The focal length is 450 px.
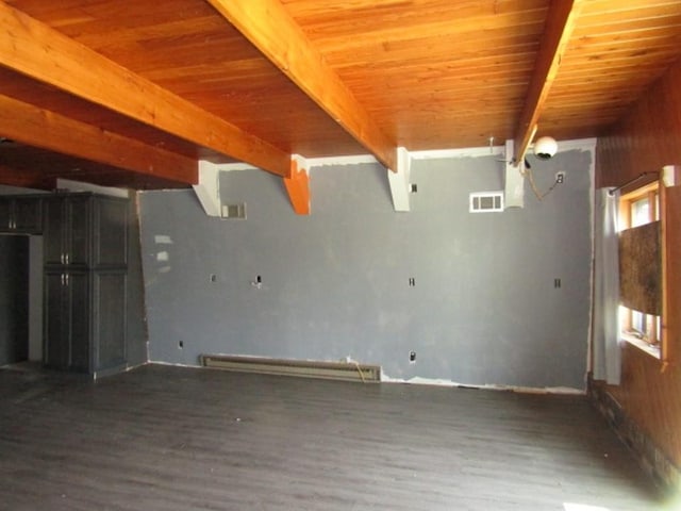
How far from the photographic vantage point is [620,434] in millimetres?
3205

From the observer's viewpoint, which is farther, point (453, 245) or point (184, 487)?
point (453, 245)

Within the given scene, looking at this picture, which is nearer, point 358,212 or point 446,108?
point 446,108

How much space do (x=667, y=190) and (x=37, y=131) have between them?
3.89 metres

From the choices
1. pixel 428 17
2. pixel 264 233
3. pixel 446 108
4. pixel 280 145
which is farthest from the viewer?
pixel 264 233

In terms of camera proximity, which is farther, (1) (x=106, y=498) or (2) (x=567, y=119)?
(2) (x=567, y=119)

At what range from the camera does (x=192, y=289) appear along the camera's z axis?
5.45 metres

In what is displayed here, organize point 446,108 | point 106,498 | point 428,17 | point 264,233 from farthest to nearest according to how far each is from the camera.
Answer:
point 264,233 → point 446,108 → point 106,498 → point 428,17

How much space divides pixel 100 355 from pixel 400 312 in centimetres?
338

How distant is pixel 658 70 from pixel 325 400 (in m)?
3.46

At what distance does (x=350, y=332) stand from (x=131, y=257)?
2877 millimetres

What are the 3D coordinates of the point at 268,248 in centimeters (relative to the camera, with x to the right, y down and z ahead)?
(-82, -8, 511)

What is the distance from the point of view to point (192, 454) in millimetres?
3072

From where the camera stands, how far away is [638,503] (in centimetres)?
243

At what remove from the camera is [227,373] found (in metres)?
5.13

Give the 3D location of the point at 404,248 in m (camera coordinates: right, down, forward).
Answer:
(0.66, -0.07, 4.62)

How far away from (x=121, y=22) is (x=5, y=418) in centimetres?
350

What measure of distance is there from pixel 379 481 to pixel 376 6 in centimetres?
251

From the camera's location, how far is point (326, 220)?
4.88m

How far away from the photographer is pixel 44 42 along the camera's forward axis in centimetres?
193

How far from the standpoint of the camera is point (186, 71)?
2.39 metres

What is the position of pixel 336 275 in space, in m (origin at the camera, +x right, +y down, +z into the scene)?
(-0.04, 0.21, 4.87)

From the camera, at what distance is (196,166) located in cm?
484
